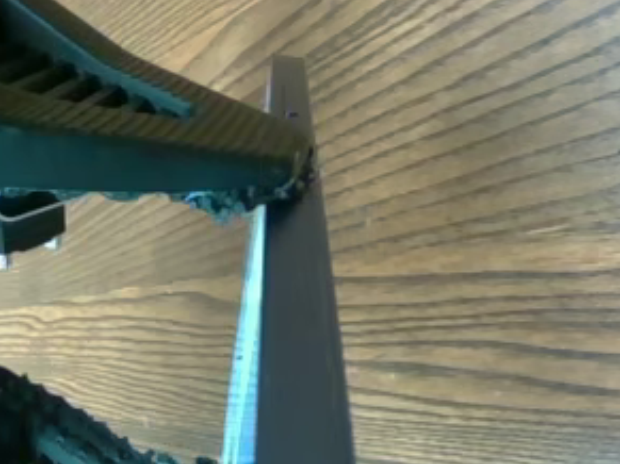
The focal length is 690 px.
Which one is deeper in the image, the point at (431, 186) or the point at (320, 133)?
The point at (320, 133), it's more distant.
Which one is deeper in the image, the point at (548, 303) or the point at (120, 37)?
The point at (120, 37), it's more distant.
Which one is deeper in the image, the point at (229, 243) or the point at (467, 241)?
The point at (229, 243), it's more distant.
